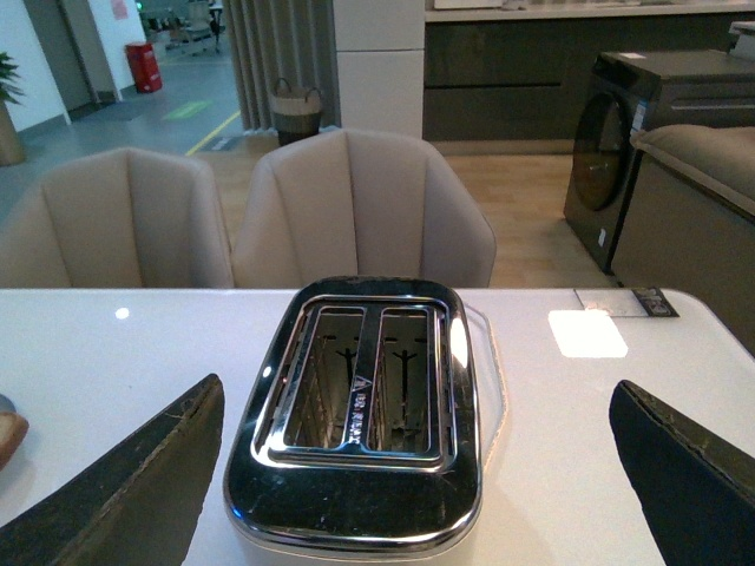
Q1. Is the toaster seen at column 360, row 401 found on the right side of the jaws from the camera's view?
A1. nope

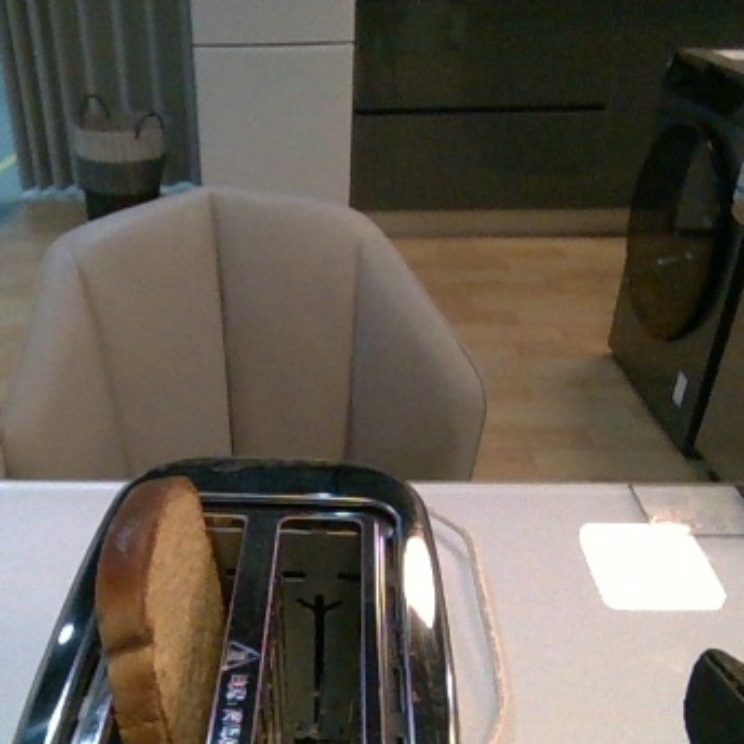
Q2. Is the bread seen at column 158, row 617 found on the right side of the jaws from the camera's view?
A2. nope

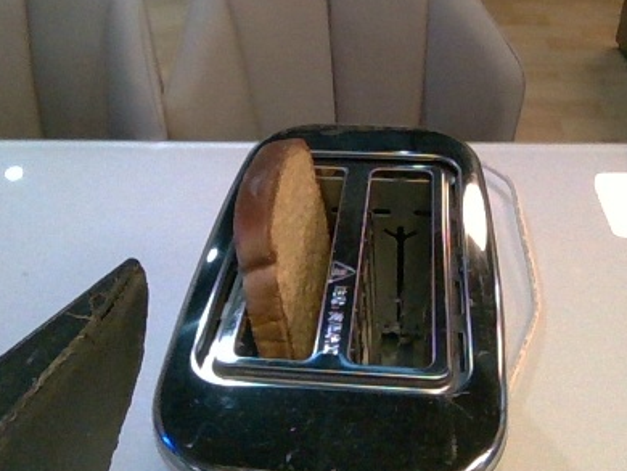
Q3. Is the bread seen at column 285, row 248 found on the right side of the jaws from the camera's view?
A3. nope

